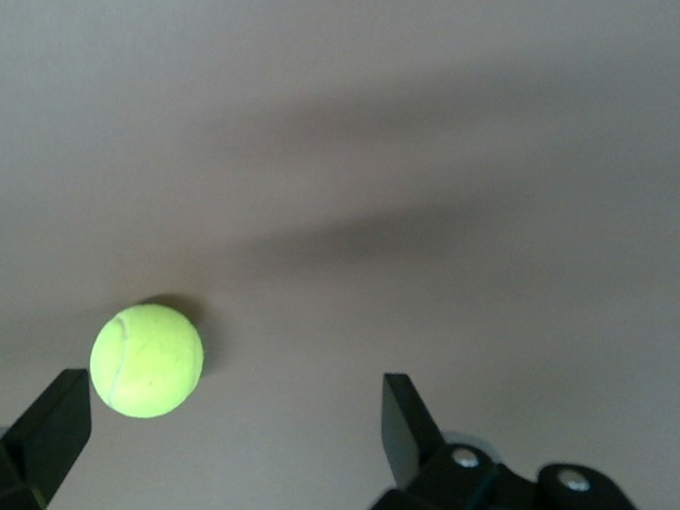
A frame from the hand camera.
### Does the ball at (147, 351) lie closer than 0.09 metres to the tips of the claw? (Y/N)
N

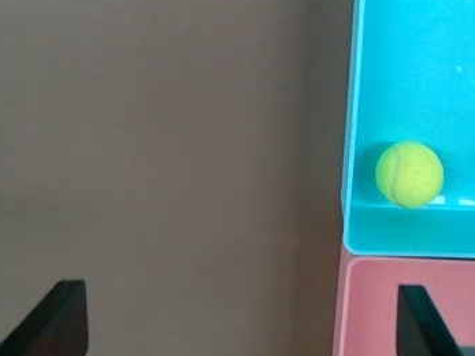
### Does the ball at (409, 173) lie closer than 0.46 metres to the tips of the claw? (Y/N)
Y

